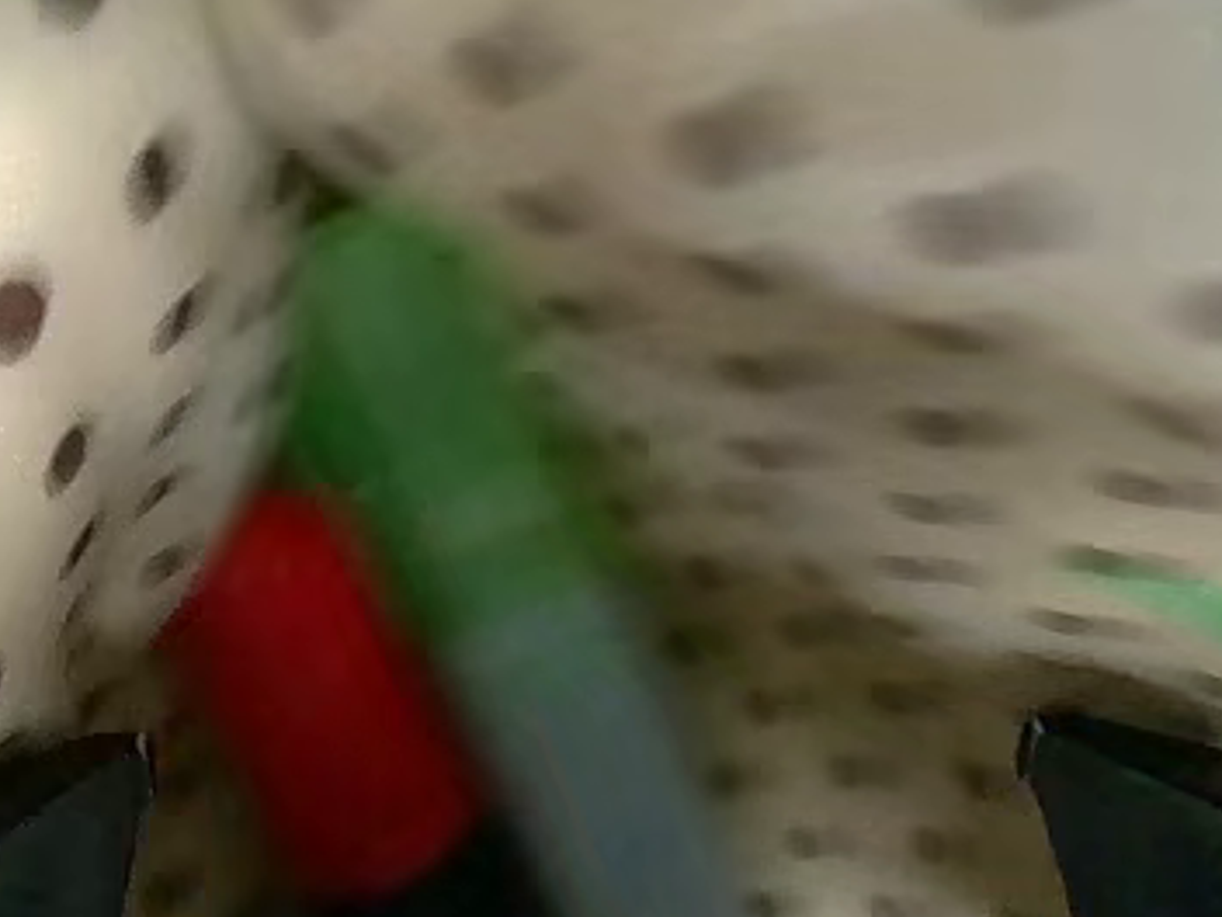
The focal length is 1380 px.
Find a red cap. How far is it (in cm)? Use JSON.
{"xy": [310, 682], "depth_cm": 11.4}
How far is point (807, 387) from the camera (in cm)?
8.4
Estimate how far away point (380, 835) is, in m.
0.118
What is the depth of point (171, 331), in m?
0.086
